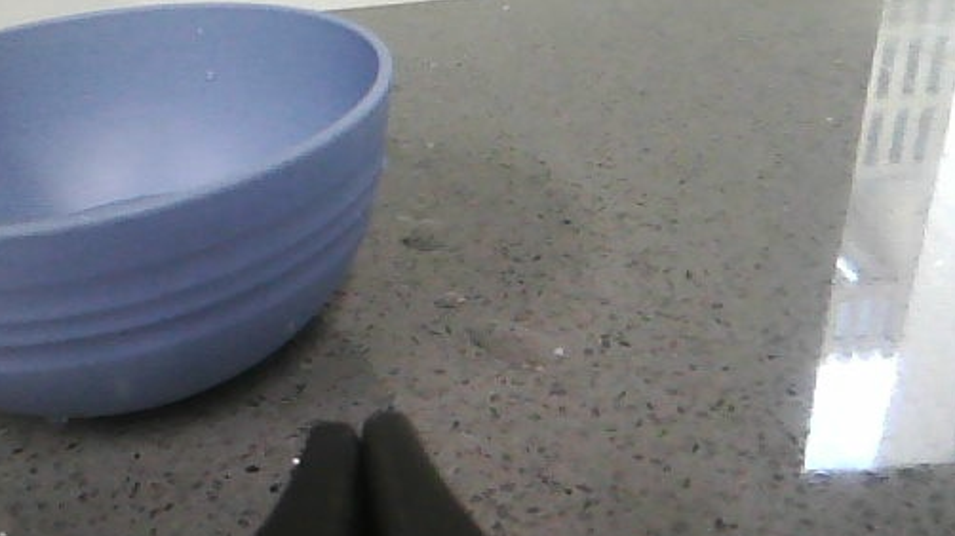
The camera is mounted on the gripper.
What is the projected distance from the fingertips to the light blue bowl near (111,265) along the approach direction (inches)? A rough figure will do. ~2 in
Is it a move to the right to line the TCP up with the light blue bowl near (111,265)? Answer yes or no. No
